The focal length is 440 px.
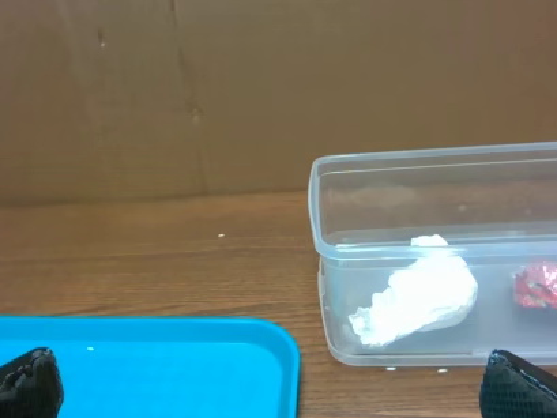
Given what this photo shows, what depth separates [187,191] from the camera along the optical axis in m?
0.647

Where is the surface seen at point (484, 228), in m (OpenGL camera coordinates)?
(0.216, -0.020, -0.468)

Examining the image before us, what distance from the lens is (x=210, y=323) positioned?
367 mm

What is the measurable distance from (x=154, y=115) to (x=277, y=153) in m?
0.174

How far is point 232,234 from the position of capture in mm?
536

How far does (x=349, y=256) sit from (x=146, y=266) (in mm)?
285

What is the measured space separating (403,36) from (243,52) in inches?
7.74

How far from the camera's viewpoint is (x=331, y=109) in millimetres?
581

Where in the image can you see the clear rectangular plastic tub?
(490,187)

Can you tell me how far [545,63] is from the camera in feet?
1.773

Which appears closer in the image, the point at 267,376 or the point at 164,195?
the point at 267,376

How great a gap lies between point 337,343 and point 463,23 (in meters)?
0.414

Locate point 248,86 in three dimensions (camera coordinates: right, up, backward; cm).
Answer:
(-3.9, 15.9, -57.2)

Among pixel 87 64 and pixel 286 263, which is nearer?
pixel 286 263

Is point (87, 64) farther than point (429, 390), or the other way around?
point (87, 64)

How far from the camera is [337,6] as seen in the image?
525mm

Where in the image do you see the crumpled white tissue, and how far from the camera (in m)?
(416,298), 0.303 m

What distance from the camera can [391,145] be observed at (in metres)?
0.597

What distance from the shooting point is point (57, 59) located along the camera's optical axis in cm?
56.9
